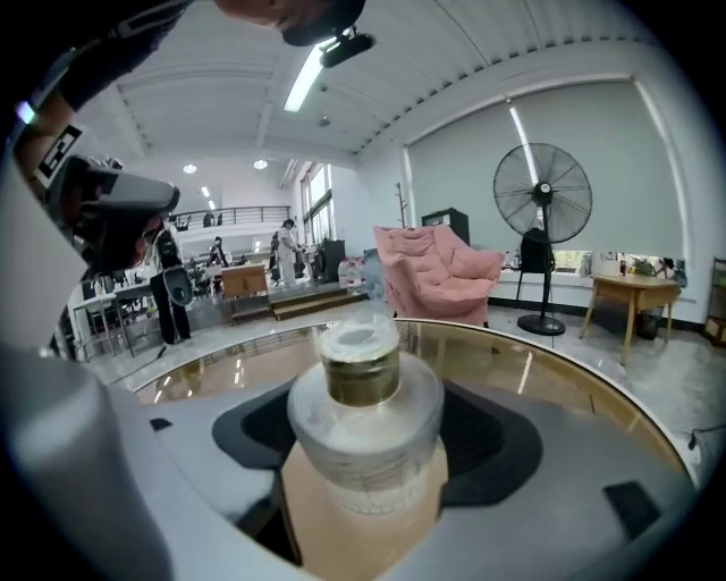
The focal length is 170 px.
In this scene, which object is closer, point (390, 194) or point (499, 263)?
point (499, 263)

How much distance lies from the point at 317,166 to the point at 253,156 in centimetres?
357.1

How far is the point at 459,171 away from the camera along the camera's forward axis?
1915mm

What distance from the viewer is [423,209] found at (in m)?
2.525

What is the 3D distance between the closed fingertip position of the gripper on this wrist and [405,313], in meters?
0.821

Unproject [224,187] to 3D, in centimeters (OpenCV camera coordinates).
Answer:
(-579.7, -431.7, 512.1)

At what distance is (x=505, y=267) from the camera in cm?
173.0

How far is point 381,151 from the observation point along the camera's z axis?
2.642 m

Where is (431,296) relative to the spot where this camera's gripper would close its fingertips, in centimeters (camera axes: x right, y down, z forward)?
(29.7, -3.9, 62.5)

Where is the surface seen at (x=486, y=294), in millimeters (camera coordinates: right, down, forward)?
(573, 4, 724)

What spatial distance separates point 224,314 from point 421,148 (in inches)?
162.36

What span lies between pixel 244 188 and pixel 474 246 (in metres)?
8.339

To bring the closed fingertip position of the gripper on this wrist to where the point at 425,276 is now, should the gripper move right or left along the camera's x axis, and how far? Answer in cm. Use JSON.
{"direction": "right", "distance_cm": 43.3}

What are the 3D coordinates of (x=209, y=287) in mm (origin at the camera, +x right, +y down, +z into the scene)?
(-4457, -170, 3861)

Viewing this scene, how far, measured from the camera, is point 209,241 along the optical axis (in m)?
5.460

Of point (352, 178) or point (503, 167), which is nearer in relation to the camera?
point (503, 167)

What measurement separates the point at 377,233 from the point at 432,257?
46.1 cm

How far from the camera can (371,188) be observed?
10.162ft

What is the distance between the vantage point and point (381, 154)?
8.739 ft

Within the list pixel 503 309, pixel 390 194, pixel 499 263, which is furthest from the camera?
pixel 390 194

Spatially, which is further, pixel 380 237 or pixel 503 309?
pixel 503 309

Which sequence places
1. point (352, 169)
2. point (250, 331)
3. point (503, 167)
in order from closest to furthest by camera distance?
1. point (503, 167)
2. point (250, 331)
3. point (352, 169)

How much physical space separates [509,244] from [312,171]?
6555mm

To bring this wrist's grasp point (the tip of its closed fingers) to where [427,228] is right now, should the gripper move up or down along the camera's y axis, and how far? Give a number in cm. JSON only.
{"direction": "up", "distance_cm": 59.8}

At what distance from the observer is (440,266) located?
1.190m

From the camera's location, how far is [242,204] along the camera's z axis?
5725mm

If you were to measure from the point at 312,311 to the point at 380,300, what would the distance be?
104.3 centimetres
